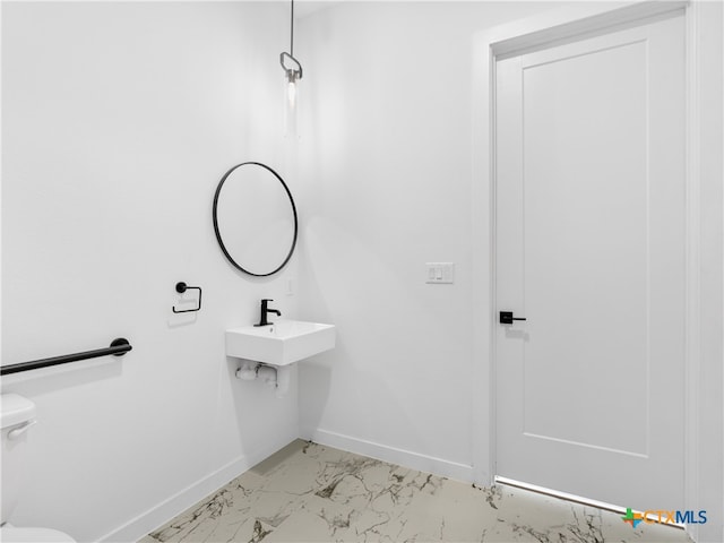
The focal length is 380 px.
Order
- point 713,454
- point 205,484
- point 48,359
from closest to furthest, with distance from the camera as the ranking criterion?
point 48,359 < point 713,454 < point 205,484

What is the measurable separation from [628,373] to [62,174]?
2.37 metres

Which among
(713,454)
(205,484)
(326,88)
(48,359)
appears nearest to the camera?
(48,359)

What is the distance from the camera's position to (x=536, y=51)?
1855mm

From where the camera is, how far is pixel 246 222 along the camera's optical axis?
2.04 m

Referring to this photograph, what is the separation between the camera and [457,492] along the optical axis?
188 centimetres

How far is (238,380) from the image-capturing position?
202 cm

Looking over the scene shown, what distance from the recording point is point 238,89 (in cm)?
201

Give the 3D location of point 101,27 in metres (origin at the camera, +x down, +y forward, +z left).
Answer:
(-0.89, 1.41, 0.96)

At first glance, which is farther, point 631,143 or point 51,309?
point 631,143

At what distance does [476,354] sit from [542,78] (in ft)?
4.49

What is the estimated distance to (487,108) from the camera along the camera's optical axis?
188 cm

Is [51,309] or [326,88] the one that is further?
[326,88]

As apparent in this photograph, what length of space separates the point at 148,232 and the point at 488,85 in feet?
5.55

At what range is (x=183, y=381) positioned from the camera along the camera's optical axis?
1737 millimetres

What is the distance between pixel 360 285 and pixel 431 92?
3.67ft

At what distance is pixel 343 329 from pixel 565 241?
1281 millimetres

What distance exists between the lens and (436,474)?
204 centimetres

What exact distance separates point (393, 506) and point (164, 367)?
1.20 metres

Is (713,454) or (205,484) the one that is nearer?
(713,454)

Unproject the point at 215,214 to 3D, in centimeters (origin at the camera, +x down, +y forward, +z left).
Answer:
(-28, 185, 71)

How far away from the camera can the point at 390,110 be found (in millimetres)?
2145

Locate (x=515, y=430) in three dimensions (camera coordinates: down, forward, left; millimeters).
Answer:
(799, 1934, -770)
